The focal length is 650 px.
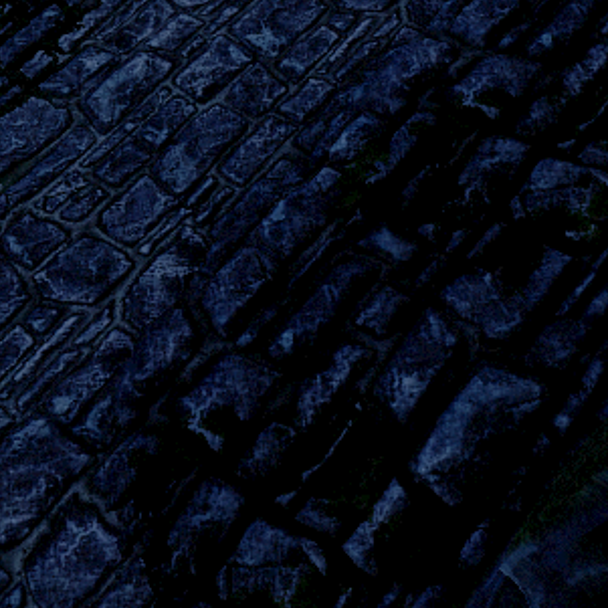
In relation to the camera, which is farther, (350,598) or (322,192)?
(322,192)

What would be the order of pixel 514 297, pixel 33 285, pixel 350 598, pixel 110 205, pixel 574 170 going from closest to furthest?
1. pixel 350 598
2. pixel 514 297
3. pixel 574 170
4. pixel 33 285
5. pixel 110 205

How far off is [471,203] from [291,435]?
1.91 meters

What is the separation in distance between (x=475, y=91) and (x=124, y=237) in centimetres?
271

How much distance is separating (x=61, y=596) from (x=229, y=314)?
76.9 inches

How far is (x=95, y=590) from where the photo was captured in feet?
11.8

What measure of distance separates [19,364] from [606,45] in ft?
15.3

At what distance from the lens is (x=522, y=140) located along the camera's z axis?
452 centimetres

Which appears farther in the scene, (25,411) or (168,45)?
(168,45)

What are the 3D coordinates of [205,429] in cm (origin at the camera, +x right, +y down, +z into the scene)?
(-61, 78, 388)

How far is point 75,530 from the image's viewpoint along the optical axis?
3768 mm

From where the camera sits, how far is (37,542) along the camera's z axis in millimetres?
3737

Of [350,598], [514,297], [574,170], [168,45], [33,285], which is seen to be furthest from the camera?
[168,45]

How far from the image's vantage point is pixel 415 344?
3801 millimetres

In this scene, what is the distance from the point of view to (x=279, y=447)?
3729 mm

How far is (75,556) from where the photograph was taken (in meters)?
3.70

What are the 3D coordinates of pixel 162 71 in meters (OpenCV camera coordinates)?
(-1.18, -1.89, 5.48)

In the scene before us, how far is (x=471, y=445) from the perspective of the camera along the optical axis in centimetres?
346

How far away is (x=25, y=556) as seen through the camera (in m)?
3.70

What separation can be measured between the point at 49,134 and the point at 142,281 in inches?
63.0

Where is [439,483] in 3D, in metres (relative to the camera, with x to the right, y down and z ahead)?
(0.72, 0.98, 3.43)

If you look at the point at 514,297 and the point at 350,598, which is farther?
the point at 514,297

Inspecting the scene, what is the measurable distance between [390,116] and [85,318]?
2607mm
